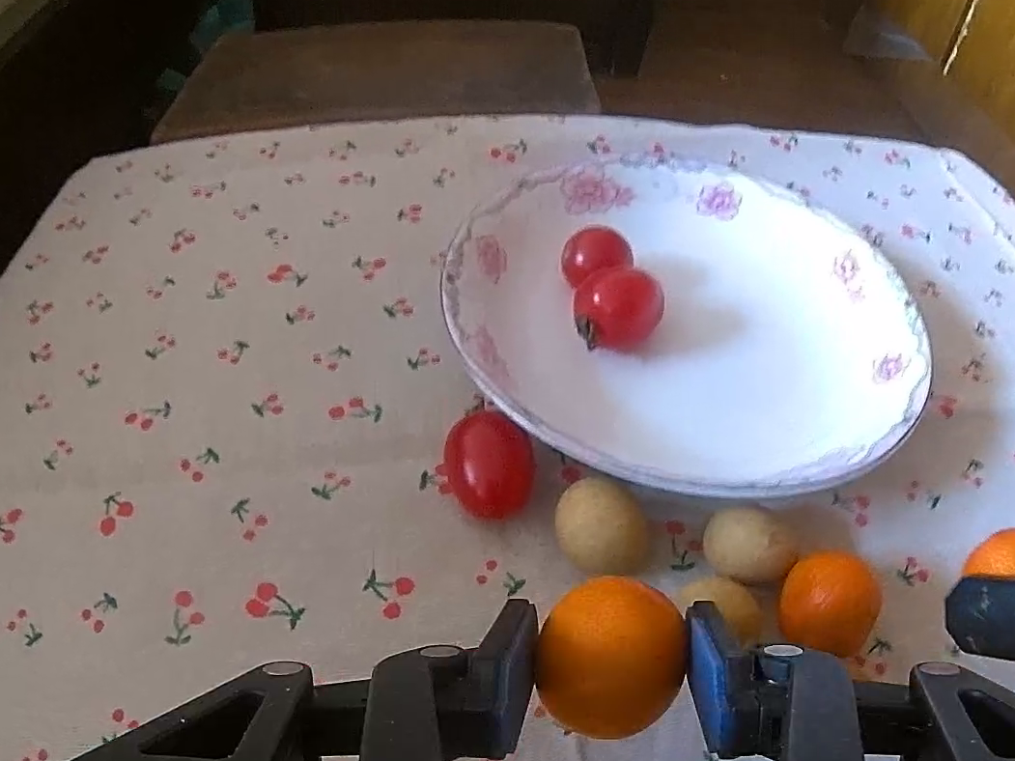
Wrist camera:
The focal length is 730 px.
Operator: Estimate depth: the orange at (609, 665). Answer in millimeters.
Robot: 131
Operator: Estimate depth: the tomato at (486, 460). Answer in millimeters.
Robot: 216
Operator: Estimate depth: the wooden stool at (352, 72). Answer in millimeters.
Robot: 393
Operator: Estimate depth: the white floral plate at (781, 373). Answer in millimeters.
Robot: 278
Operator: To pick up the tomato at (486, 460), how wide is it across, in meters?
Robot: 0.028
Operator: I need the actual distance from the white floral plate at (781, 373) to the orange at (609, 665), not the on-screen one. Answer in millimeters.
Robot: 176
